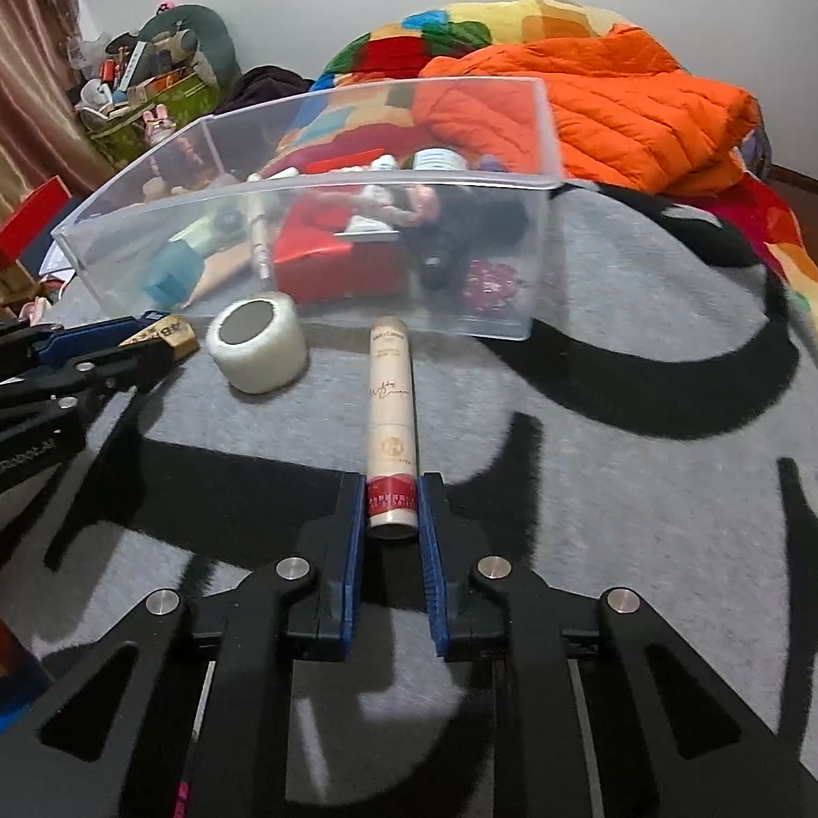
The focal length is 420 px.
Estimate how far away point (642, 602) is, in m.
0.06
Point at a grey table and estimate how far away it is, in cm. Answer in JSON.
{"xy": [632, 443], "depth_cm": 12.8}
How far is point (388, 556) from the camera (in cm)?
11.8
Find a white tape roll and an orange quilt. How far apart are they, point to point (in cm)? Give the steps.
White tape roll: pixel (257, 339), depth ≈ 15.2 cm
Orange quilt: pixel (599, 93), depth ≈ 35.9 cm
Offset in the image plane ≈ 44.0 cm
Depth offset = 35.9 - 15.2 = 20.7 cm
Straight-line distance = √(offset in the image plane² + depth offset²) = √(44.0² + 20.7²) = 48.6 cm
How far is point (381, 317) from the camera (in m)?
0.17
